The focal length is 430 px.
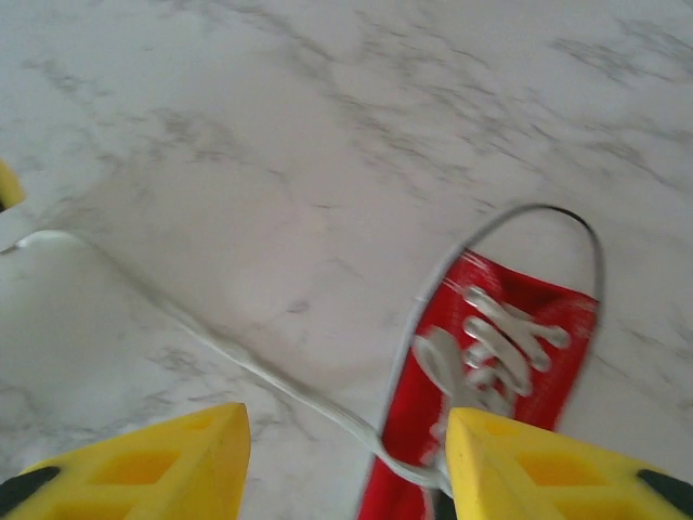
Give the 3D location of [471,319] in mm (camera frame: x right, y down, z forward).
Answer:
(64, 28, 217)

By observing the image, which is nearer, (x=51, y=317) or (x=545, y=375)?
(x=545, y=375)

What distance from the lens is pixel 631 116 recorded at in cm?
29.2

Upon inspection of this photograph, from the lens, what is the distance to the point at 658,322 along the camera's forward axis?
244mm

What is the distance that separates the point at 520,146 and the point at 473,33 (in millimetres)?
109

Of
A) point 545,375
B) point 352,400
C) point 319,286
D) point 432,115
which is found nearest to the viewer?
point 545,375

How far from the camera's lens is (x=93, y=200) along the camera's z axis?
12.22 inches

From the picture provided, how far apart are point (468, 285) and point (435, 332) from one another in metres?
0.033

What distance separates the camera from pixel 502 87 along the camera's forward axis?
0.310 metres

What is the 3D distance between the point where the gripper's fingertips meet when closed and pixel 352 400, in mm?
158

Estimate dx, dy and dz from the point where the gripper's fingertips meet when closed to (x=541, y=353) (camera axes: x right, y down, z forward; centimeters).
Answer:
(9.3, 0.7, 11.0)

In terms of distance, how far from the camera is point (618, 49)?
0.312m

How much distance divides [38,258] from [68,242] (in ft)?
0.077

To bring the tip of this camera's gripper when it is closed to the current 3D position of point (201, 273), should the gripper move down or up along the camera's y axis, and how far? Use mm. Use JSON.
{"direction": "up", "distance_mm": 29}

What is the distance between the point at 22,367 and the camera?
271mm

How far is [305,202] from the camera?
0.962ft

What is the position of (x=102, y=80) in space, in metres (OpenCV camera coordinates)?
(-0.203, -0.152, 0.351)

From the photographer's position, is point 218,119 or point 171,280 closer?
point 171,280

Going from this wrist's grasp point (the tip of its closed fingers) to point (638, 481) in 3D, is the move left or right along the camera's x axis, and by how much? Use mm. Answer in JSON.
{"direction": "right", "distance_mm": 42}

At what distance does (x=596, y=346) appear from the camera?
243mm

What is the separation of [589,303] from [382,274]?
0.115 meters

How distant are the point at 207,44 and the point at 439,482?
0.361 meters

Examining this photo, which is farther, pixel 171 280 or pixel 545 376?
pixel 171 280

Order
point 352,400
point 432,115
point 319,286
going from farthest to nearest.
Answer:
point 432,115
point 319,286
point 352,400

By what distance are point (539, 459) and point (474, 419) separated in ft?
0.045

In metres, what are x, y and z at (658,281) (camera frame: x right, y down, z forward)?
(0.187, 0.010, 0.252)

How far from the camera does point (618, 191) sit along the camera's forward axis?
0.898 ft
